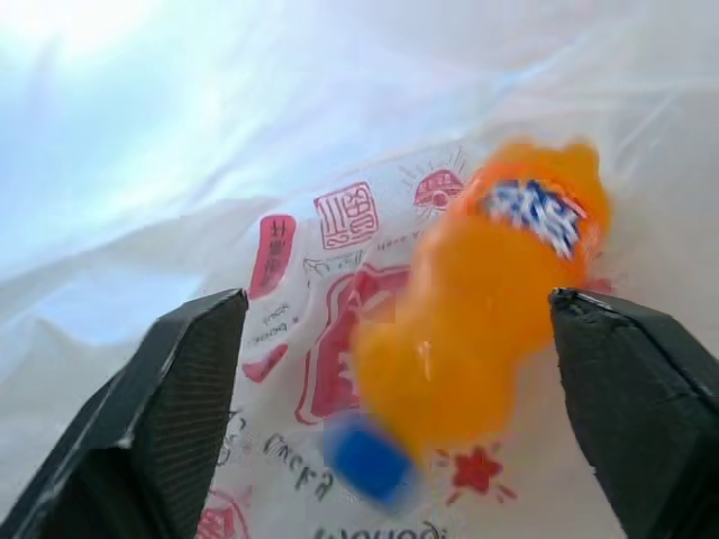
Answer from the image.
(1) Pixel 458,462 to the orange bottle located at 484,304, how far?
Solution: 51 mm
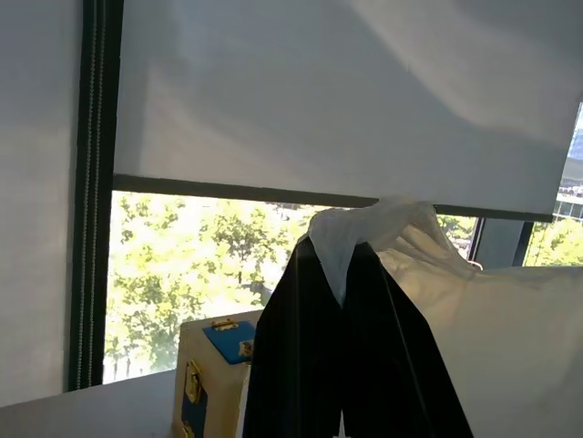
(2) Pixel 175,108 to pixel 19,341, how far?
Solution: 407 mm
